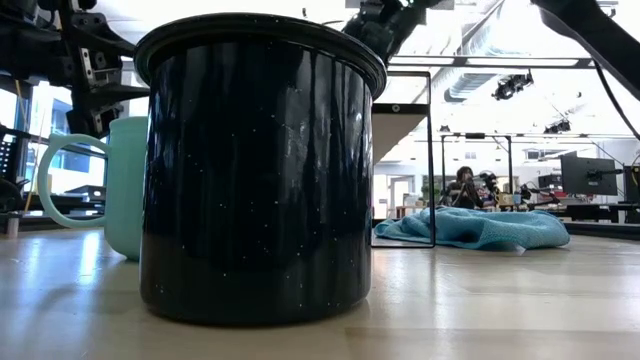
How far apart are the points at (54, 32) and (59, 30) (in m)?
0.029
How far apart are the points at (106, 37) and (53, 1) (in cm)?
5.5
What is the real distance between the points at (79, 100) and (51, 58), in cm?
4.9
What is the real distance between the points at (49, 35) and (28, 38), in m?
0.020
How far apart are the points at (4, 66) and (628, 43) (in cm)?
75.7
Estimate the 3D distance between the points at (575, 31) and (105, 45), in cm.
60.7
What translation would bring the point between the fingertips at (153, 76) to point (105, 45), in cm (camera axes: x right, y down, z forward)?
-3.4, -2.2, -3.4
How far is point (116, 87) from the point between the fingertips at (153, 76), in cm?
5.3
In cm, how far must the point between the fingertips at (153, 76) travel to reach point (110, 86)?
6.1
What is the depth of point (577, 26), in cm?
46.2
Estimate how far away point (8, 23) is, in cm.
35.8
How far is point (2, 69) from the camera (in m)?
0.368
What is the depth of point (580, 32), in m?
0.459
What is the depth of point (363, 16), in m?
0.627
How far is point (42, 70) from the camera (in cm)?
35.8
